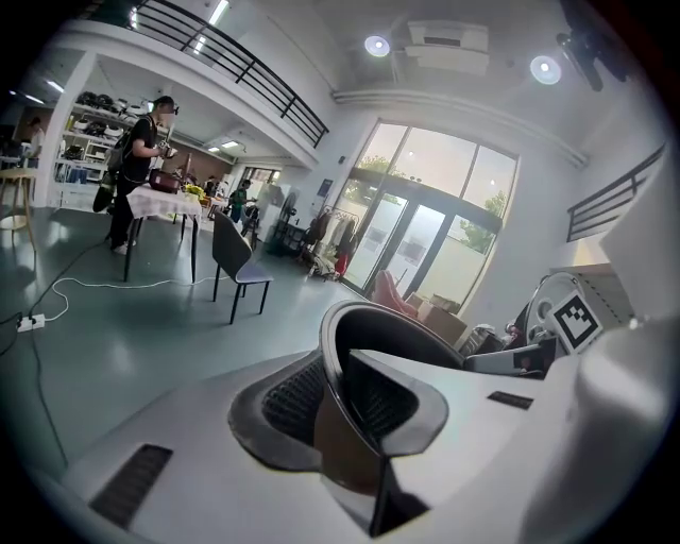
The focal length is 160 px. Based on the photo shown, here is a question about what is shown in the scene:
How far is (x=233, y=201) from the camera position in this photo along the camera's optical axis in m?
3.59

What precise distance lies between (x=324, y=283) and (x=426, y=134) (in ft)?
13.81

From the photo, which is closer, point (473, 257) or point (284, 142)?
point (473, 257)

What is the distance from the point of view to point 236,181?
201.98 inches

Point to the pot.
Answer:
(393, 341)

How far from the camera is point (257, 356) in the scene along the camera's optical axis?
995mm

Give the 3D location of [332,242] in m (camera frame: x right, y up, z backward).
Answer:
(-0.053, 0.590, -3.176)

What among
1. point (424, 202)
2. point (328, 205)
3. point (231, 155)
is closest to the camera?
point (424, 202)

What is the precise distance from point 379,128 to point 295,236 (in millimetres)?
3691

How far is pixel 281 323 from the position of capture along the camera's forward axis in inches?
57.99

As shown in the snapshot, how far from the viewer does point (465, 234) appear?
8.167ft

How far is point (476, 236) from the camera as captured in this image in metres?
2.38

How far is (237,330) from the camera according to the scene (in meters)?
1.11

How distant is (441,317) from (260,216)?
457.8 centimetres

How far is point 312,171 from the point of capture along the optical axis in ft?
12.71

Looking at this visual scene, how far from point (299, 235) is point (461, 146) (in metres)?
4.30

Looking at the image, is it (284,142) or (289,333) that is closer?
(289,333)

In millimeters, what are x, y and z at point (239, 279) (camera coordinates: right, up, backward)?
(-688, -57, -1062)
